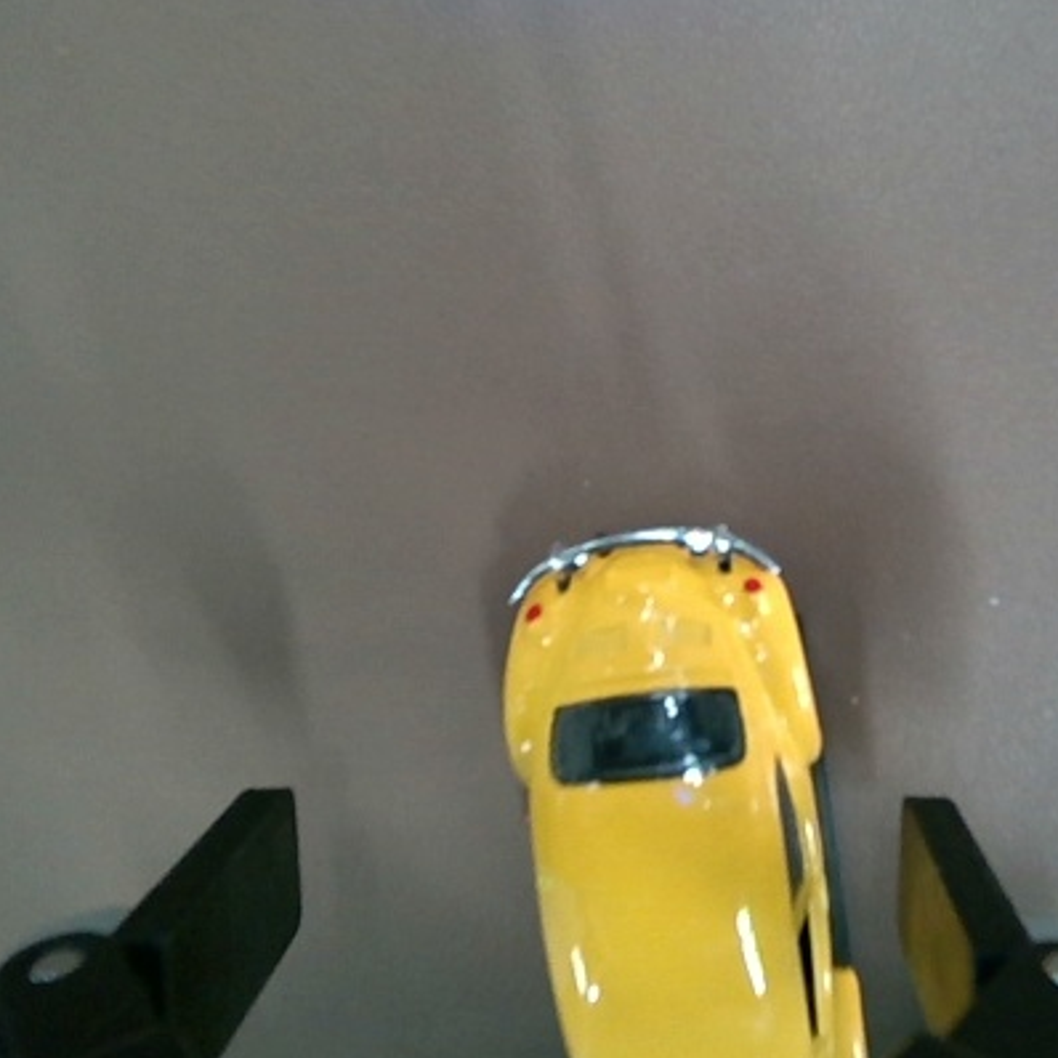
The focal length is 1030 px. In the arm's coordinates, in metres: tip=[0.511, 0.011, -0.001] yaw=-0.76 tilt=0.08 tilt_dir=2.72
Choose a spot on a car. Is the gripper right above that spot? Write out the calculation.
Car: at (671, 841)
Where the gripper would land: (608, 819)
Error right in the picture ≈ 0.012 m
Error up in the picture ≈ 0.011 m, ignoring height (the point only appears below the landing spot because of the viewpoint)
Picture right, in the arm's axes = (cos(yaw), sin(yaw)) = (cos(-0.76), sin(-0.76)) = (0.725, -0.689)
Picture up, in the arm's axes = (-sin(yaw), cos(yaw)) = (0.689, 0.725)
Move = error right × picture right + error up × picture up = 0.012 × (0.725, -0.689) + 0.011 × (0.689, 0.725) = (0.016, 0.000) m
Goal = tip + move = (0.511, 0.011) + (0.016, 0.000) = (0.527, 0.011) m
Distance to move = √(0.016² + 0.000²) = 0.016 m
Lined up (within 0.02 m)? 0.016 < 0.02, so yes
